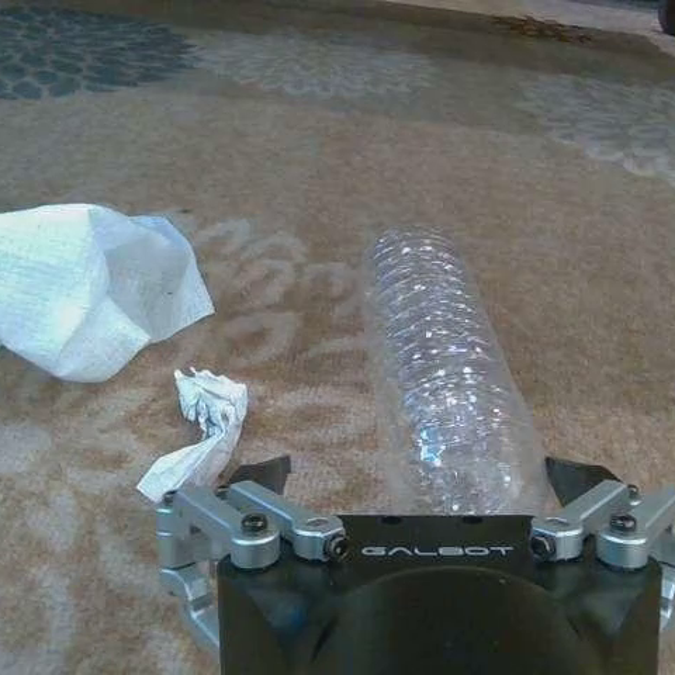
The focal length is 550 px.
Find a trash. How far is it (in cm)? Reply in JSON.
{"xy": [68, 284], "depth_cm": 25.7}
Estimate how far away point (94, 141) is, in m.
0.473
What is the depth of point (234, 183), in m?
0.441
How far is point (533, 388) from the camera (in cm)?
30.2
